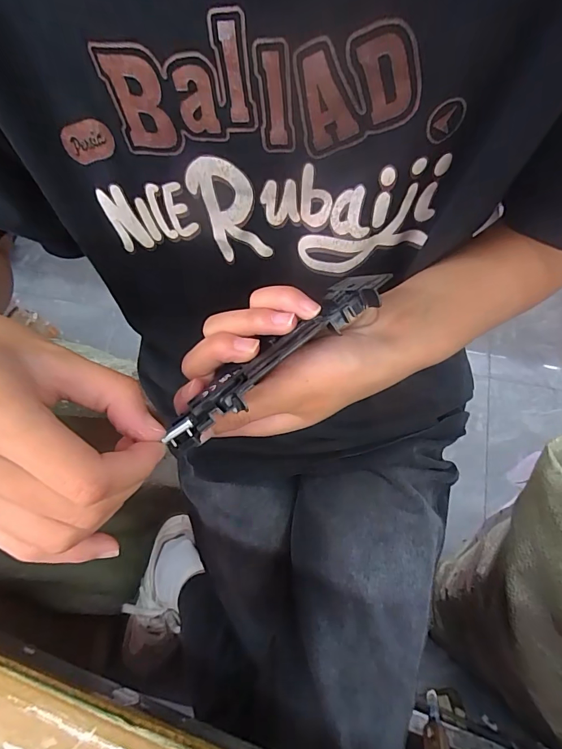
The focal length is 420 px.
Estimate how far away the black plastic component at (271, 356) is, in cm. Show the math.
Edge pixels: (165, 444), (377, 275)
Real size ≈ 12.5 cm
Size in pixels = √((377 − 165)² + (444 − 275)²) = 271 px
Depth = focal length × real size ÷ size in pixels = 420 × 12.5 ÷ 271 = 19.4 cm
